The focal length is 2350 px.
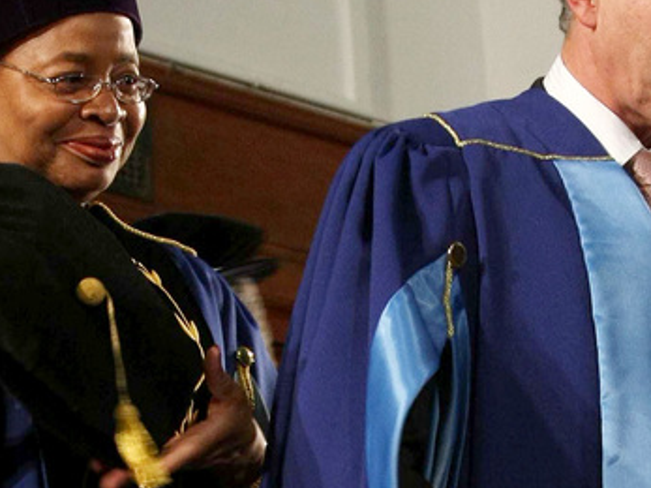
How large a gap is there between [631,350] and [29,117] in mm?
992

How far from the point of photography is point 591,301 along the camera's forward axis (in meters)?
2.65

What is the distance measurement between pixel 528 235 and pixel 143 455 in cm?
54

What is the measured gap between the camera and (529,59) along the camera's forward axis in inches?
276

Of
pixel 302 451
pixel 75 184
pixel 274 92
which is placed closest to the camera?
pixel 302 451

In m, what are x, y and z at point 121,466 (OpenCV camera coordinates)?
(-0.25, 0.27, 2.88)

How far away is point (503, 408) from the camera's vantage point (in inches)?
102

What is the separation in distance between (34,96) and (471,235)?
81 cm

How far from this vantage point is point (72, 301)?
2.89 meters

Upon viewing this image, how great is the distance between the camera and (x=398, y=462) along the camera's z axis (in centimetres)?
245

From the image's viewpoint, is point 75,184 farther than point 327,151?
No

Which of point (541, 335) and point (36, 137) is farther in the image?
point (36, 137)

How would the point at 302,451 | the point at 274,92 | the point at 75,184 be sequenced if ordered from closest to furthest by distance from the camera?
the point at 302,451 < the point at 75,184 < the point at 274,92

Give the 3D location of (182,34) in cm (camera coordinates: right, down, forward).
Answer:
(-39, -57, 648)

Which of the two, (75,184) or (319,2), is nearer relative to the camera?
(75,184)

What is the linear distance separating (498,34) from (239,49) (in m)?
0.88

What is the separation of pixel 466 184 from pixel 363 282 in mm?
180

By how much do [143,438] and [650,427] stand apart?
626mm

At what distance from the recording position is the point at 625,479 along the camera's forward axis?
2559mm

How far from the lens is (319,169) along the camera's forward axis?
6.70 m

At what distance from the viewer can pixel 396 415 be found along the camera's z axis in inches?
96.4

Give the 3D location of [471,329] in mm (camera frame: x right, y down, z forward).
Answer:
(163, 95, 2611)

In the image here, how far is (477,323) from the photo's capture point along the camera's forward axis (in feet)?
8.56
